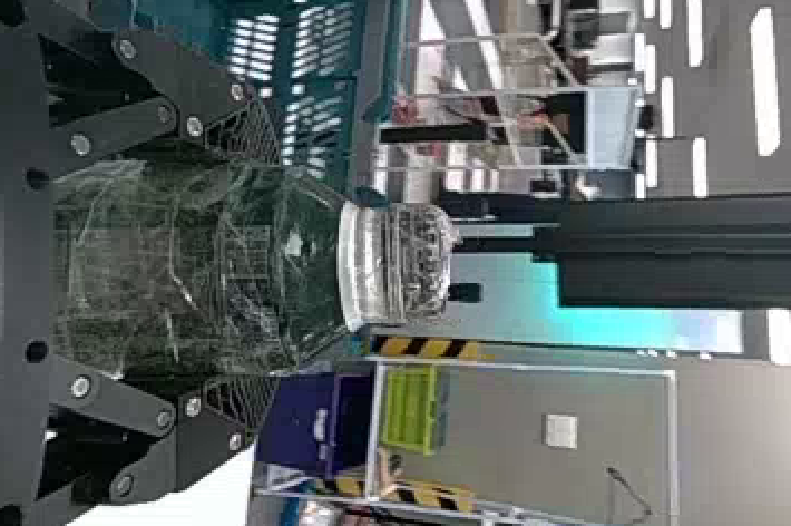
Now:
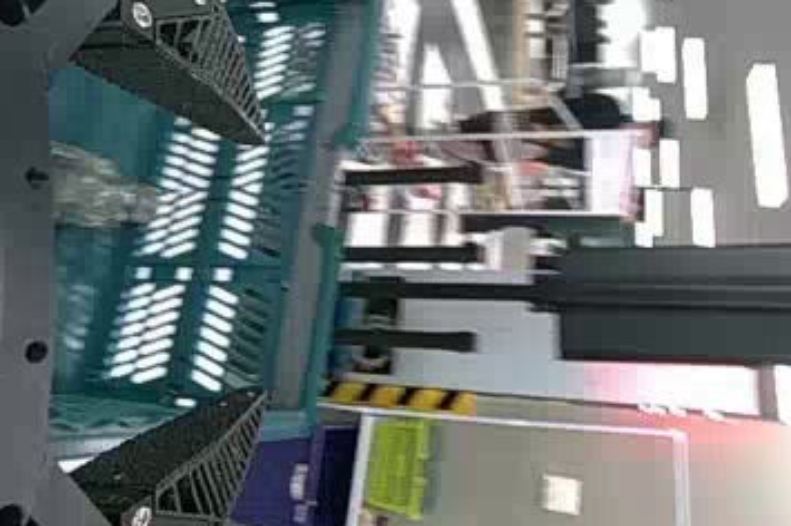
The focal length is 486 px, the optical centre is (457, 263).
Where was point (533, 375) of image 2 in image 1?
[535, 323]
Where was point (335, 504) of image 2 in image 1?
[352, 443]
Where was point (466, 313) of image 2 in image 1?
[470, 265]
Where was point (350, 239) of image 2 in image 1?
hidden
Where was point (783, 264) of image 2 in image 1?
[770, 212]
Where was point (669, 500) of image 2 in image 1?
[661, 433]
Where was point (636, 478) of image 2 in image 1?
[631, 414]
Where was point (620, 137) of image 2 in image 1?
[618, 90]
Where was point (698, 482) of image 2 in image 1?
[688, 416]
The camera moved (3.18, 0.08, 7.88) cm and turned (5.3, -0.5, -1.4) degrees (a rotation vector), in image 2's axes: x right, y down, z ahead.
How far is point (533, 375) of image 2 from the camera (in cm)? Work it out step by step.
Same point in image 1: (535, 323)
Lens distortion: small
With the camera's turn undone = (535, 323) rotated by (-5.3, 0.5, 1.4) degrees = (539, 371)
Disparity in x = 539 - 533 = 6 px, too small to triangulate
Depth ≈ 205.5 cm
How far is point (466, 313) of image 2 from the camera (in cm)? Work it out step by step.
Same point in image 1: (470, 265)
Lens distortion: small
With the camera's turn undone = (470, 265) rotated by (-5.3, 0.5, 1.4) degrees = (474, 310)
Disparity in x = 474 - 466 = 8 px, too small to triangulate
Depth ≈ 226.0 cm
